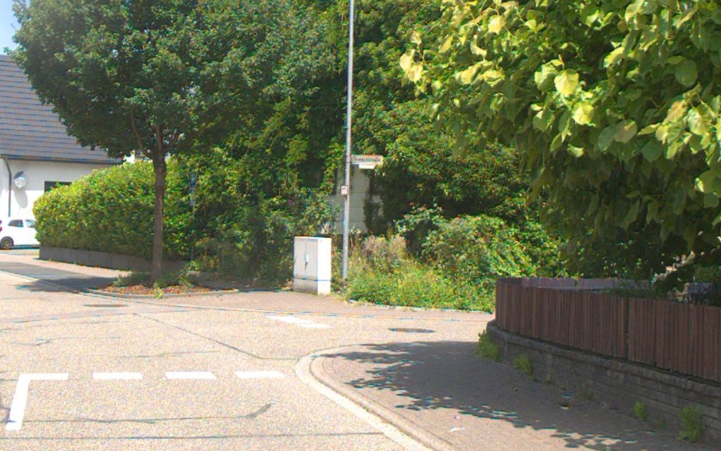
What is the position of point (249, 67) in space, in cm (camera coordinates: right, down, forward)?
(-217, -295, 2358)

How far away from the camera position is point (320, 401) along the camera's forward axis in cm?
1075

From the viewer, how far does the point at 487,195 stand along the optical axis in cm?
2525

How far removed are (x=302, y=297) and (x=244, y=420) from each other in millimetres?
15347

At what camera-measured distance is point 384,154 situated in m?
26.7

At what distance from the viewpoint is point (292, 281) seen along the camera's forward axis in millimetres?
27782

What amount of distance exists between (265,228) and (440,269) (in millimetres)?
6289

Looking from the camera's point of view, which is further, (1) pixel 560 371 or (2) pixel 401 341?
(2) pixel 401 341

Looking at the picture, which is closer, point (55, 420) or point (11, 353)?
point (55, 420)

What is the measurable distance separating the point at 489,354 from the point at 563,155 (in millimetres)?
4043

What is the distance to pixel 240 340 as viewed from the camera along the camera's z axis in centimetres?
1607

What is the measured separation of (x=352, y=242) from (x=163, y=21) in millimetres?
8627

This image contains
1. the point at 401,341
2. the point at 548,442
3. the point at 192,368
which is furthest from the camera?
the point at 401,341

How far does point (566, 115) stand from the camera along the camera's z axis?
8604 millimetres

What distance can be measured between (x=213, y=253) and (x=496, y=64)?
81.5 feet

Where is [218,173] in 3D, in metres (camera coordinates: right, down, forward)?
(-3.76, -1.31, 31.97)

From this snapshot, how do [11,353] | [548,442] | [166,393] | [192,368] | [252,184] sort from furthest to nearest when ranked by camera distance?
1. [252,184]
2. [11,353]
3. [192,368]
4. [166,393]
5. [548,442]

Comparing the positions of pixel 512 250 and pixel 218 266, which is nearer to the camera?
pixel 512 250

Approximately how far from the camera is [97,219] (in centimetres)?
3847

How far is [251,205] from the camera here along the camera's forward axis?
98.6 ft

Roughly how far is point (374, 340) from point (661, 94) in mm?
8893

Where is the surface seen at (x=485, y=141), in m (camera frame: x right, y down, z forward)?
(1.04, -0.67, 10.22)

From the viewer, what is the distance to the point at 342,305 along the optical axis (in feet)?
78.6
